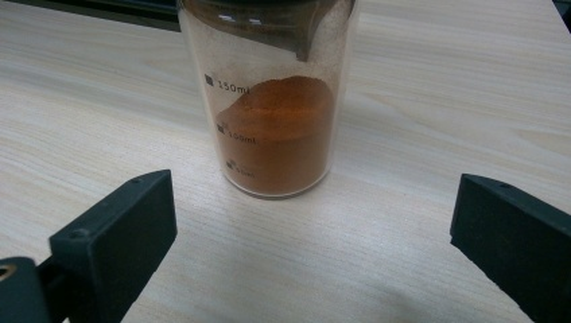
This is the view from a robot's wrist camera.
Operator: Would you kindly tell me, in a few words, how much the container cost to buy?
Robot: Sorry, the photo can't show that.
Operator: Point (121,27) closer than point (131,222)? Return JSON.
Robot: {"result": false}
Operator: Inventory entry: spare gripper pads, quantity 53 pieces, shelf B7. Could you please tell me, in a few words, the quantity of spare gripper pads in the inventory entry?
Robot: 53 pieces
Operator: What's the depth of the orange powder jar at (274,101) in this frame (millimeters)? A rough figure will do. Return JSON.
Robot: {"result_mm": 119}
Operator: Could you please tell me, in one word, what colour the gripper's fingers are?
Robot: Black
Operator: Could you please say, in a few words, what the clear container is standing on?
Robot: A light wood-grain surface
